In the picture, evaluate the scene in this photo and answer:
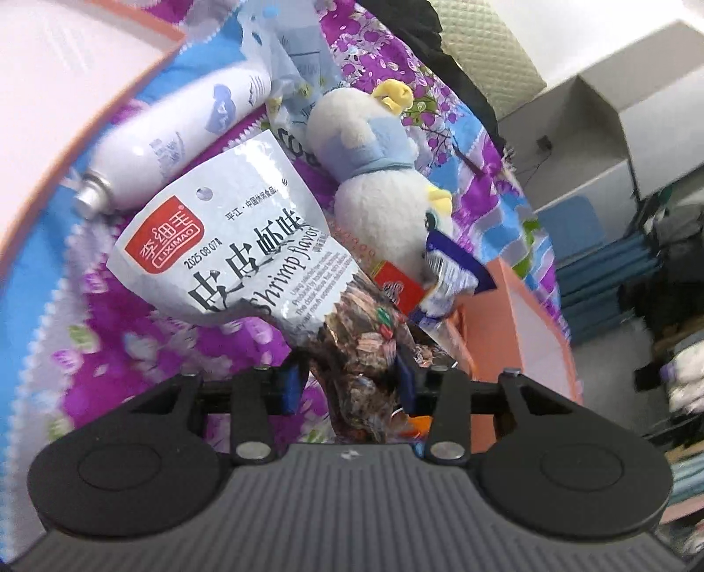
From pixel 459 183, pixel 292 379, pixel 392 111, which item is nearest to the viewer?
pixel 292 379

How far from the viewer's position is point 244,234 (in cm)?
12.2

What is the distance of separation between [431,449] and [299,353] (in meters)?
0.07

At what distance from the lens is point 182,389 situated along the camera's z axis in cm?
8.3

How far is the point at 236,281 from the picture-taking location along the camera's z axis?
0.11 meters

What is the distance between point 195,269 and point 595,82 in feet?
7.12

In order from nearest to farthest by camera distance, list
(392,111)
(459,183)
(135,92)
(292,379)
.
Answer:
1. (292,379)
2. (135,92)
3. (392,111)
4. (459,183)

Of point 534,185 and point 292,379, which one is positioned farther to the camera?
point 534,185

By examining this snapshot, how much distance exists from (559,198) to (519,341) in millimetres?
1841

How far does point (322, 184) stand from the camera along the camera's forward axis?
13.98 inches

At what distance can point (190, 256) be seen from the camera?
0.356ft

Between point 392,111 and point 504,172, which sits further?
point 504,172

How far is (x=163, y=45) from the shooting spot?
0.25 m

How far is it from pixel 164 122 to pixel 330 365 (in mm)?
196

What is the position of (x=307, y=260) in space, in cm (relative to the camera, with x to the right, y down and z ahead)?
(-1.7, -0.6, 12.9)

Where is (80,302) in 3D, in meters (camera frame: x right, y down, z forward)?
(-0.161, 0.016, 0.146)

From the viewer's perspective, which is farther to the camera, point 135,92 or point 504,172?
point 504,172

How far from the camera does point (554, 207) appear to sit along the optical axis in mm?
1681

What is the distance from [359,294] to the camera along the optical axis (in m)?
0.14

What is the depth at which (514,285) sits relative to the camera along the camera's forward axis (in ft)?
1.27

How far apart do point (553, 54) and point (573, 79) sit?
202 mm

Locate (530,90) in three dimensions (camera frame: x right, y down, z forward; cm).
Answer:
(107.2, -111.4, 152.6)

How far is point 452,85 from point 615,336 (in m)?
2.19
